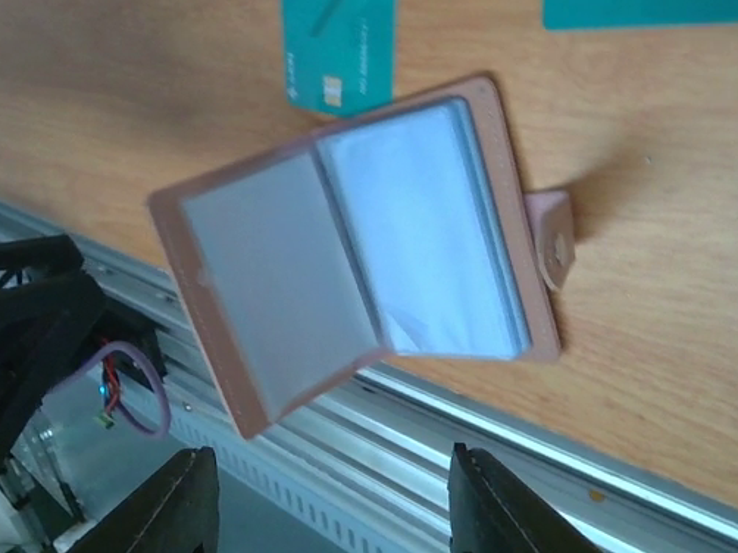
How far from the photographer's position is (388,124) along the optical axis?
0.686ft

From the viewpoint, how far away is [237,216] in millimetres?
210

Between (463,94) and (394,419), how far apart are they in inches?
6.83

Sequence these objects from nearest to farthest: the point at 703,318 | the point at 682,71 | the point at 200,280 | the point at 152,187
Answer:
the point at 682,71
the point at 703,318
the point at 200,280
the point at 152,187

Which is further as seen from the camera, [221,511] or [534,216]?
[221,511]

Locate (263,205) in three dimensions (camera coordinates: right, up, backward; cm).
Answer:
(-4.0, 2.7, -21.6)

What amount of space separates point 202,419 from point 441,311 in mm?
268

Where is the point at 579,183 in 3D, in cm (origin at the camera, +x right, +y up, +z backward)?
(6.6, 2.9, -18.4)

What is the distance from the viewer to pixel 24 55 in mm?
366

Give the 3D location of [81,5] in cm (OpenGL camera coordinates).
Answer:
(-15.7, 14.8, -30.2)

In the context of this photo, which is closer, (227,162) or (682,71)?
(682,71)

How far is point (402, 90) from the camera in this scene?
208mm

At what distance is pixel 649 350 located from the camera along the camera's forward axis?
0.642ft

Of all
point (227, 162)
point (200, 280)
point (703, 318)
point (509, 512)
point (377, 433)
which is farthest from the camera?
point (377, 433)

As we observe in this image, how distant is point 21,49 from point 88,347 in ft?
0.744

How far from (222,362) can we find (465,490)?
0.140m

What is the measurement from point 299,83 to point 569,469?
20.2 cm

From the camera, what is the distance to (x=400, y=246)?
0.229 m

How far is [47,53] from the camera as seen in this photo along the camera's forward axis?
34.6cm

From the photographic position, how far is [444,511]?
0.300 metres

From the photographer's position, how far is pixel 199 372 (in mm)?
410

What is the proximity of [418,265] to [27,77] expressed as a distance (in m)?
0.323

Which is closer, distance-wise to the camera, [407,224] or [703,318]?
[703,318]
